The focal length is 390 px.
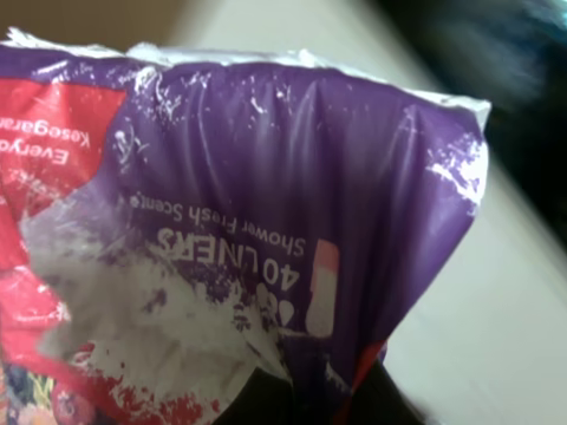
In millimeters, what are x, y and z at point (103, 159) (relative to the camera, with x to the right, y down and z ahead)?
(-47, -14, 104)

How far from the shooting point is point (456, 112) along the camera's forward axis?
78 millimetres

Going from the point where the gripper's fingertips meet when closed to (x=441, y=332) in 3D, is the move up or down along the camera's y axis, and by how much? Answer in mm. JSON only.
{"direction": "down", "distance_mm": 171}

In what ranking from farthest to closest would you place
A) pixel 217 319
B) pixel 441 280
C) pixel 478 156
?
pixel 441 280, pixel 217 319, pixel 478 156

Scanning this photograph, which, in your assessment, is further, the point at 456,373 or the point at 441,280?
the point at 456,373

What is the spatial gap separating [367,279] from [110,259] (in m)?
0.071

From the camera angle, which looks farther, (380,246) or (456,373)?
(456,373)

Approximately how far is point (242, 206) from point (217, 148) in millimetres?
15

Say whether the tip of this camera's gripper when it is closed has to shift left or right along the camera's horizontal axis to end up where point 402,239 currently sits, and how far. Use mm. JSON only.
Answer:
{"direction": "right", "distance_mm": 17}

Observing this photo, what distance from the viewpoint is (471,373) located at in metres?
0.640

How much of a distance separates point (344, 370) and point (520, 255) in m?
0.543

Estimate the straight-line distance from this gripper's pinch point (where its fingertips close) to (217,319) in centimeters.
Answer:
2.6

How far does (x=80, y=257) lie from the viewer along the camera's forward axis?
0.110 metres

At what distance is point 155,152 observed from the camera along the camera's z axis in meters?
0.097

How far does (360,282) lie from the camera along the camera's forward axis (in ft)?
0.261

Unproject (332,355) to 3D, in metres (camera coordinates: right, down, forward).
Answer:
(0.010, 0.030, 0.078)

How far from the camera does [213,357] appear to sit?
0.346 ft

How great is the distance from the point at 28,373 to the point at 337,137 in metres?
0.115

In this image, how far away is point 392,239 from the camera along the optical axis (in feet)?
0.256

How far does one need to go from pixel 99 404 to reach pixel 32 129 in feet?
0.259

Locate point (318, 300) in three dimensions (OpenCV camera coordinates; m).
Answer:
(0.007, 0.019, 0.081)

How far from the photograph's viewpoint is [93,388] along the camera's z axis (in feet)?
0.375

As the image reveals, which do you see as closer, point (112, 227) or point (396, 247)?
point (396, 247)

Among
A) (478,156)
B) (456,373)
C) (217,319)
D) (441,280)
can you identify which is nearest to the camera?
(478,156)

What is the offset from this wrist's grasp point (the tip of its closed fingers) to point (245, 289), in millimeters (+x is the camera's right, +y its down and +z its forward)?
(-17, -15, 0)

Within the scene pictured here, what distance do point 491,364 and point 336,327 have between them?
2.209ft

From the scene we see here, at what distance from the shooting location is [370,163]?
0.264 feet
